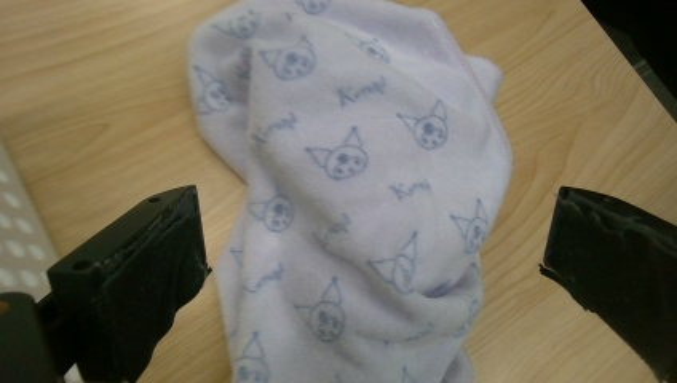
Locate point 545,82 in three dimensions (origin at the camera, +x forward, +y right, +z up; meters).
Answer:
(0.289, 0.173, 0.092)

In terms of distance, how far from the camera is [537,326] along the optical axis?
0.762 feet

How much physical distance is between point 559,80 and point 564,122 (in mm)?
39

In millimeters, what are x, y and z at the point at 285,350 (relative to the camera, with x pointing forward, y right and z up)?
(165, -26, -76)

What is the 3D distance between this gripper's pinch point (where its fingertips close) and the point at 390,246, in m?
0.042

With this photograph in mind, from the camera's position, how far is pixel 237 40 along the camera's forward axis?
200mm

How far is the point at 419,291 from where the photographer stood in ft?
0.506

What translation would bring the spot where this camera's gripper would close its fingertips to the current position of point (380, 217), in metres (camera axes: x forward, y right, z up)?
(0.039, 0.009, -0.004)

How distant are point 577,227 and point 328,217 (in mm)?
100

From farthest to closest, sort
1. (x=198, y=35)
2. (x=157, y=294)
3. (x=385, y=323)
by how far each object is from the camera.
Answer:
(x=198, y=35) > (x=385, y=323) > (x=157, y=294)

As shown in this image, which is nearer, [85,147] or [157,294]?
[157,294]

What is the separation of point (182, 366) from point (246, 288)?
0.201 ft

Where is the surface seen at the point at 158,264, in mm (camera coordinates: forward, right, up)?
(69, -36, -15)

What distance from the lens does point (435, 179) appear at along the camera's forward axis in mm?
178

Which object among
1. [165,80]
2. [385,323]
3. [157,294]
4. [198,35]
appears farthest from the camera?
[165,80]

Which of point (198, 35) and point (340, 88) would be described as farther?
point (198, 35)

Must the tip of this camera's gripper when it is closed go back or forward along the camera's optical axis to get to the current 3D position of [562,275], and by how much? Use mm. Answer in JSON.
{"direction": "back", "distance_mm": 31}

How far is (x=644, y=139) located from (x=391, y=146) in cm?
26.6

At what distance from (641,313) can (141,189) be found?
0.737 feet

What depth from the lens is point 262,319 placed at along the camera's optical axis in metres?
0.168

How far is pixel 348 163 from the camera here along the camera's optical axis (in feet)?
0.537

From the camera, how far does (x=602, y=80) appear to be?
30.2 cm

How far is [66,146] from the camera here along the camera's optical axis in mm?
202

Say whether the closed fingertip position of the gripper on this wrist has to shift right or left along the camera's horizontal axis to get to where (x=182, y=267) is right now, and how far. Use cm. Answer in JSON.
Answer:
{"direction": "left", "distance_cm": 4.5}

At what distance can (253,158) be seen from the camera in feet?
0.602

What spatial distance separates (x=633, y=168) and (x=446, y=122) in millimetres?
212

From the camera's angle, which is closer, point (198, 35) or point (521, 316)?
point (198, 35)
